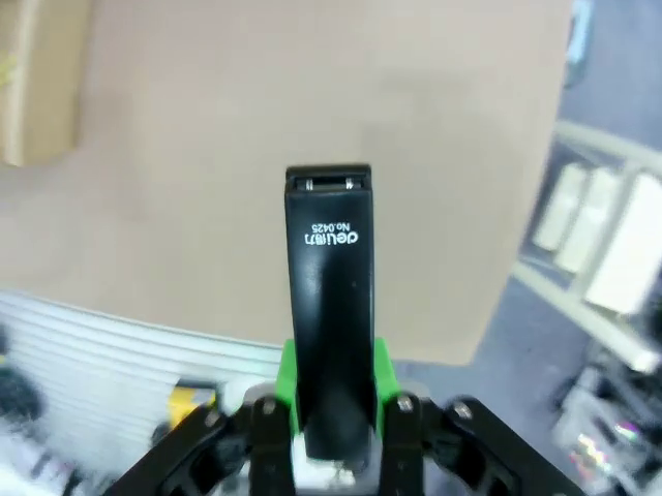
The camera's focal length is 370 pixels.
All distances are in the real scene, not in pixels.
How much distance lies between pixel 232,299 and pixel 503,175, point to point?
0.305m

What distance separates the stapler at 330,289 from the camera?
0.115m

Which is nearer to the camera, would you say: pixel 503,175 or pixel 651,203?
pixel 503,175

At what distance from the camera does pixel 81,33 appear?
0.260m

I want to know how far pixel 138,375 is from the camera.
0.583m

